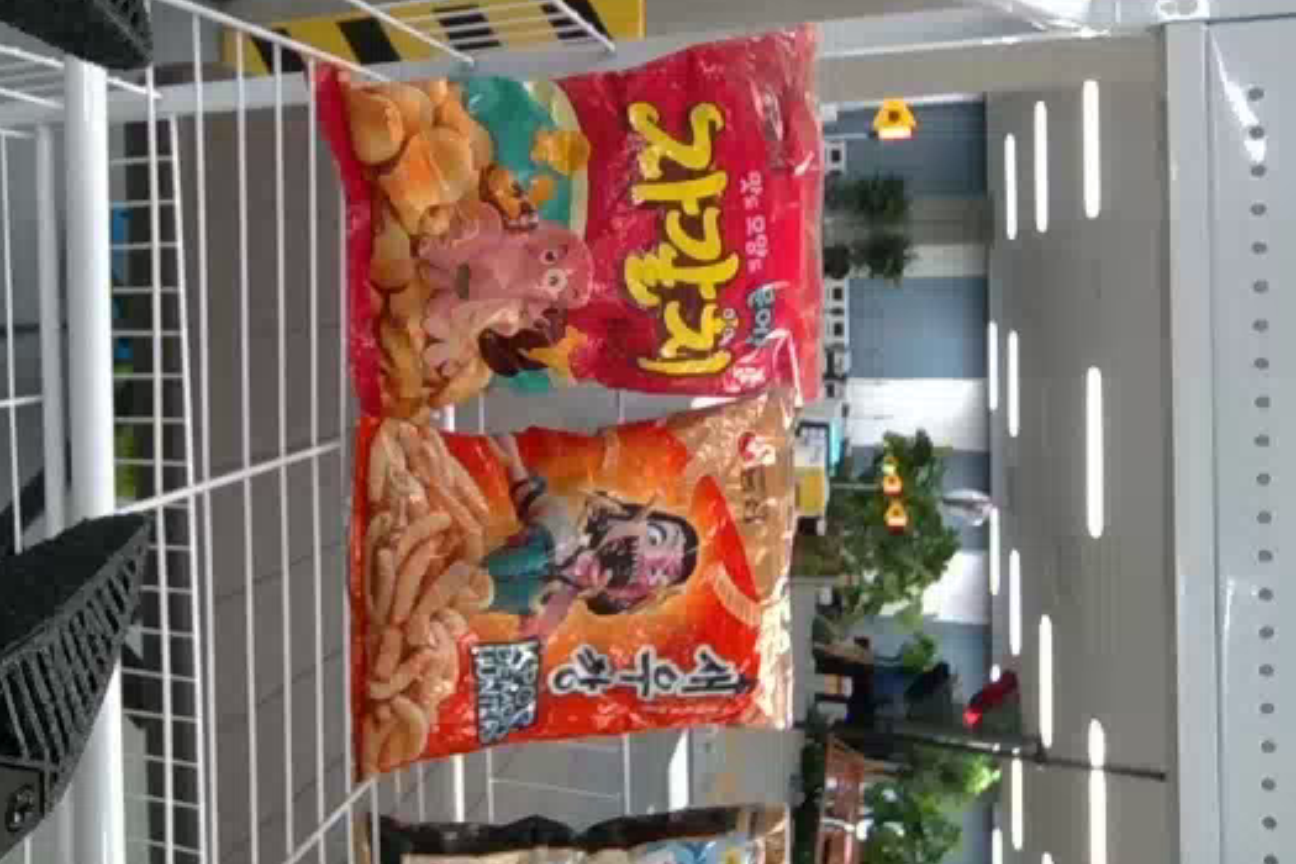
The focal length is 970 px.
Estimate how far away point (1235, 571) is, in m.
0.40
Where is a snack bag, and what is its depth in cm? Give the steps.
Pixel: (559, 583)
Edges: (351, 597), (789, 568)
Size in the image = √((789 - 351)² + (597 - 568)²) = 439 px
Actual size ≈ 20.1 cm
Depth = focal length · actual size / size in the image = 970 · 20.1 / 439 = 44.4 cm
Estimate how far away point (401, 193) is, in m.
0.41
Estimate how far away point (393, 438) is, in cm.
42.1
